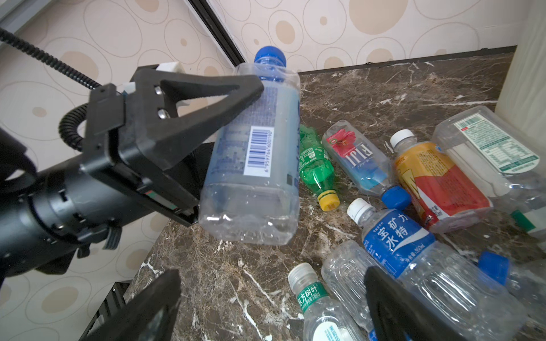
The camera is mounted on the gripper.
The breadth of the blue cap at pixel <397, 199> is about 0.029m.
A string stretched from the white cap at pixel <404, 133> to the blue cap at pixel <397, 199> would measure 0.099m.
